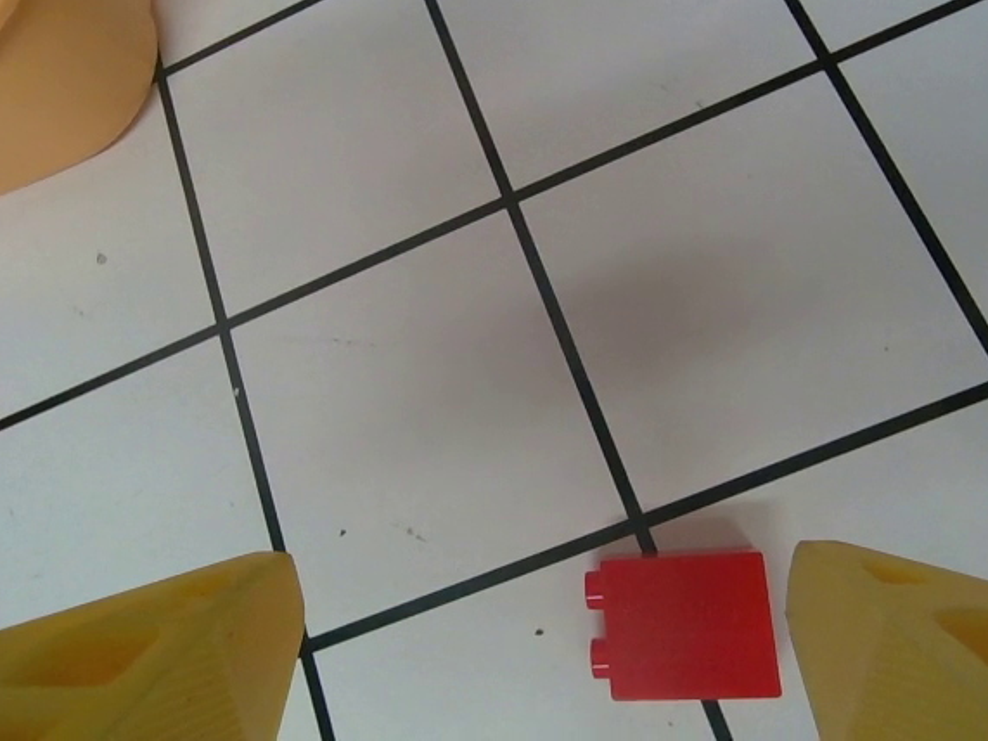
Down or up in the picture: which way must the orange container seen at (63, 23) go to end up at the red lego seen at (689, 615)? down
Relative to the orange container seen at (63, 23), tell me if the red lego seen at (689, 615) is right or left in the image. right
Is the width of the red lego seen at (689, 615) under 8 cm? Yes.
